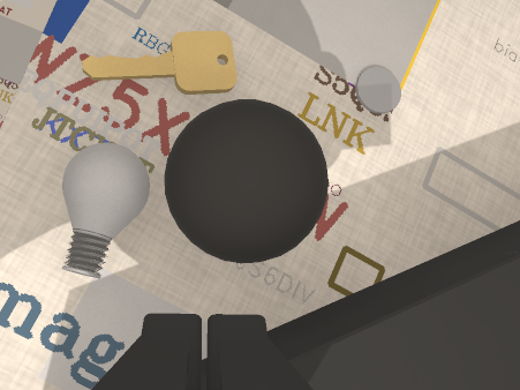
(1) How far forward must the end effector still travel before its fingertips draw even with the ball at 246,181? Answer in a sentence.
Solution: The approach depth from the fingertips to the ball at 246,181 is about 4.5 centimeters.
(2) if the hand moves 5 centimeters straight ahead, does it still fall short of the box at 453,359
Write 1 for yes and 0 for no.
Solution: 0
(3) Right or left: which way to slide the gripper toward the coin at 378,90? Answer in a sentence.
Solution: With respect to the fingers, the coin at 378,90 is located on the right.
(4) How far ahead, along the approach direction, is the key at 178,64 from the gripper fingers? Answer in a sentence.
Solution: The forward offset of the key at 178,64 from the gripper's fingertips along the tool axis is 10.8 centimeters.
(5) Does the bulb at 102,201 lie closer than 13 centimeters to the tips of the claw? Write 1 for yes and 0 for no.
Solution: 1
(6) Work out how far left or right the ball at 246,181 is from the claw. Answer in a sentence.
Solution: Relative to the jaws, the side-to-side position of the ball at 246,181 is 1.0 centimeters right.
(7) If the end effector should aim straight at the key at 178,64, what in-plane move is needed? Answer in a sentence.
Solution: Lining the jaws up with the key at 178,64 requires a translation of 1.0 centimeters left and 3.1 centimeters up.
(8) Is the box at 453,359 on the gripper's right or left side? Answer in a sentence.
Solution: To bring the tool in line with the box at 453,359, nudge it right.
